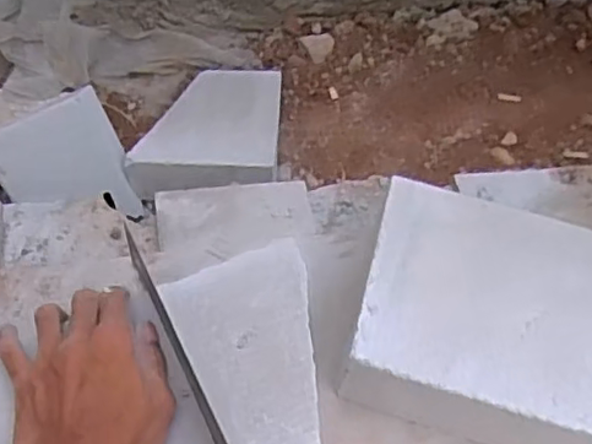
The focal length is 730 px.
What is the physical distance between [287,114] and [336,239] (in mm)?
409

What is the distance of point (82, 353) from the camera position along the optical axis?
1.518ft

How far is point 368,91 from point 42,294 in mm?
628

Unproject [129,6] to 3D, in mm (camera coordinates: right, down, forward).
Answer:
(-252, -326, 1080)

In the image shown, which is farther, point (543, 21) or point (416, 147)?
point (543, 21)

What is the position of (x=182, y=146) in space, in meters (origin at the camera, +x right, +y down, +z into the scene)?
(-0.146, -0.096, 0.924)

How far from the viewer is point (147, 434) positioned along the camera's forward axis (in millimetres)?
462

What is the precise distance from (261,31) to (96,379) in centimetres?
78.3

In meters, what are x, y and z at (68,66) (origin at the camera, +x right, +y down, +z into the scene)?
(-0.330, -0.225, 1.028)

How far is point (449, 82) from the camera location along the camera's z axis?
1096 millimetres

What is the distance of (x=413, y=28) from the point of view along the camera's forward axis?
1139 millimetres

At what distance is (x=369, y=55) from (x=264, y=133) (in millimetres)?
265

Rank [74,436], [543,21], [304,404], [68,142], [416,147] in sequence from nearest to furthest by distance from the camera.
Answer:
[74,436] → [304,404] → [68,142] → [416,147] → [543,21]

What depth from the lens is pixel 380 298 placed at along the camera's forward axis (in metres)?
0.572

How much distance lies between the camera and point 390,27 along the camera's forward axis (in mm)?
1140

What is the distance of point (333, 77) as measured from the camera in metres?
1.103

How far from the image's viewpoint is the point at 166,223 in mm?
691

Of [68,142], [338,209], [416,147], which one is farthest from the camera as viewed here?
[416,147]

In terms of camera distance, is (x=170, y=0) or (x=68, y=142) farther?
(x=170, y=0)

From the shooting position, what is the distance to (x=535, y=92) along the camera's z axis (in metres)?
1.087

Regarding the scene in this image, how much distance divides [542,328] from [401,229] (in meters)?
0.127

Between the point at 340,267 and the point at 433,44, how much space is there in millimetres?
571
